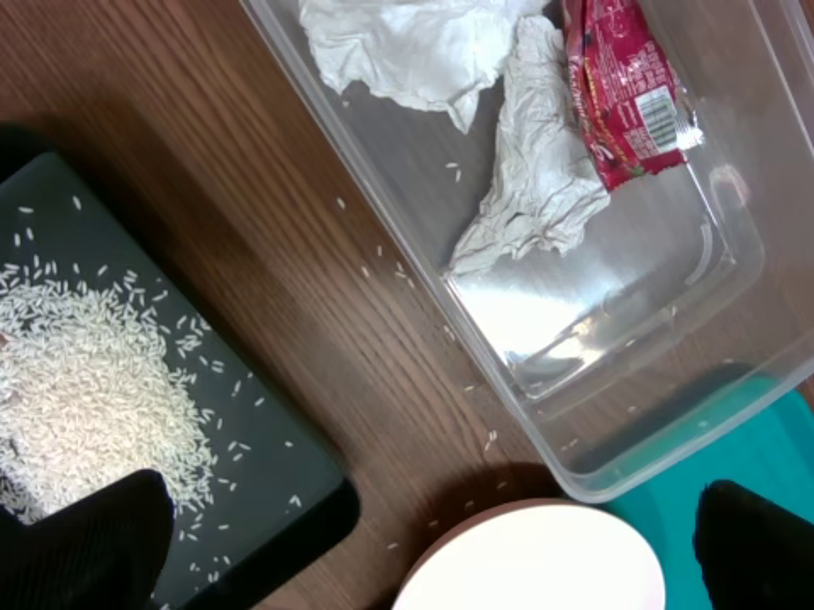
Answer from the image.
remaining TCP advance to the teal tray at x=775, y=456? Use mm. about 226 millimeters
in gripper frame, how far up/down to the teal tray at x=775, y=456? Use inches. 7.4 inches down
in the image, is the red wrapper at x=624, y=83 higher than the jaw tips yes
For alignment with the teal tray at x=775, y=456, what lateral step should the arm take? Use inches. 9.3 inches right
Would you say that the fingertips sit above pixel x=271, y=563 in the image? yes
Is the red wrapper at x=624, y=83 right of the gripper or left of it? right
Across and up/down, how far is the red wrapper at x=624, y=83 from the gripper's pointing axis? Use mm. 96 millimeters right, 51 millimeters up
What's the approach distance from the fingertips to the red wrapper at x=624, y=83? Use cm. about 23.1 centimeters
